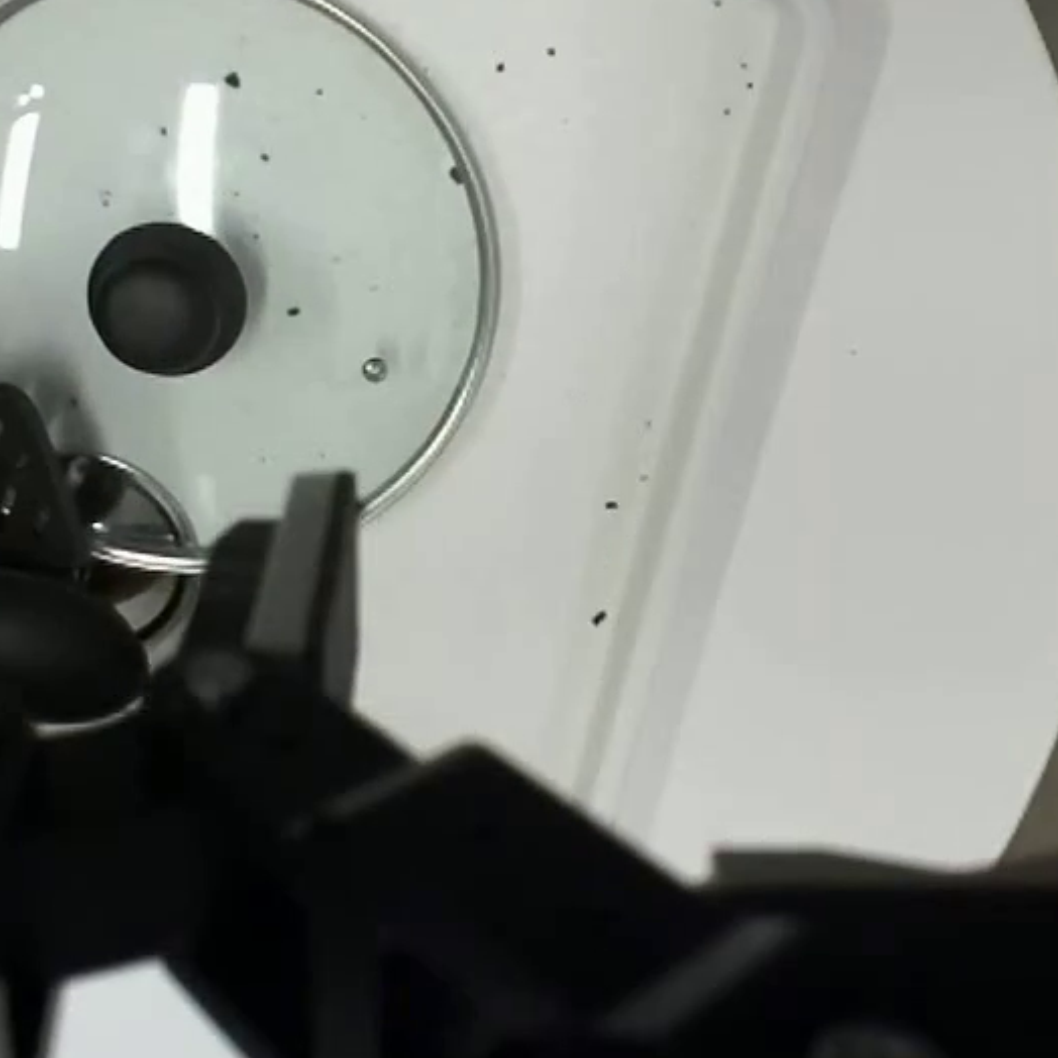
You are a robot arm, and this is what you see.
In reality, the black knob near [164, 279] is 57 millimeters wide.
